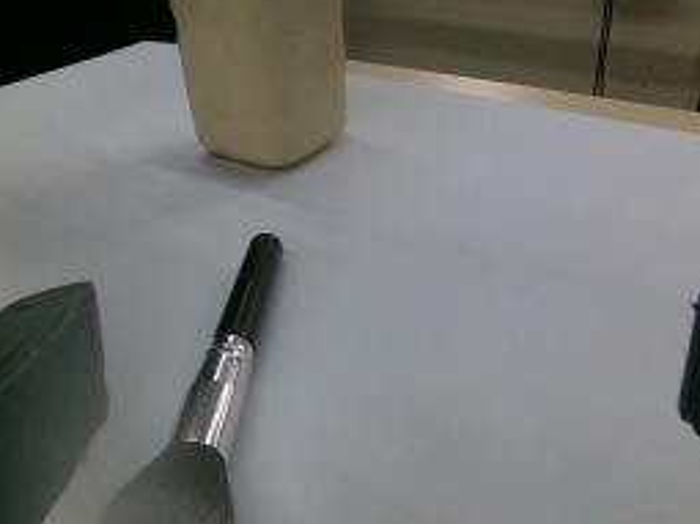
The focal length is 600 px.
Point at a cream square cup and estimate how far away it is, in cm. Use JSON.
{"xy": [253, 6], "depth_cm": 30.8}
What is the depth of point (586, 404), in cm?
20.1
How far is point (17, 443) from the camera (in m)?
0.07
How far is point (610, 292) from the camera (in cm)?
24.9
